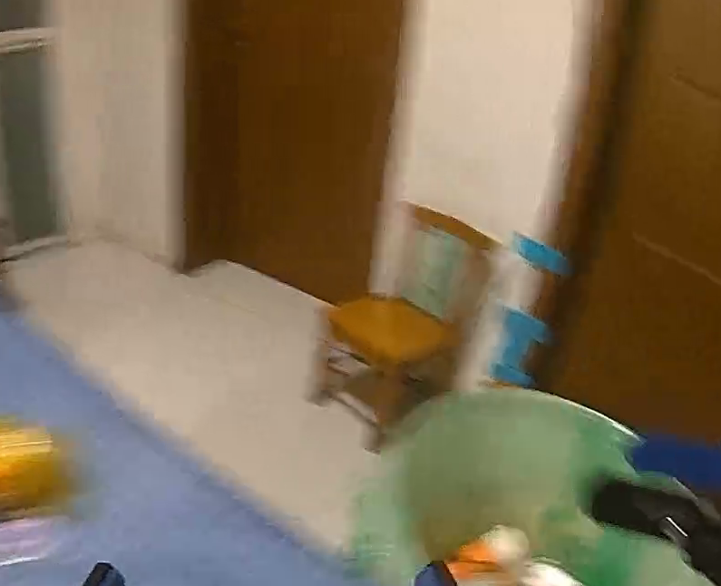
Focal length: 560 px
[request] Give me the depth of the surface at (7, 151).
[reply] The depth of the surface at (7, 151) is 1.85 m.
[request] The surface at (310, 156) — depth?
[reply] The surface at (310, 156) appears at a camera distance of 1.77 m.
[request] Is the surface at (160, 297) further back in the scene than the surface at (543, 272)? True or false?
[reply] True
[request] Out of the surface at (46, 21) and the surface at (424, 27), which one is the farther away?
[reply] Ranking the surface at (46, 21) and the surface at (424, 27) by depth, the farther comes out as the surface at (46, 21).
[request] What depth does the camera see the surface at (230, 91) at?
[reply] The surface at (230, 91) appears at a camera distance of 1.87 m.
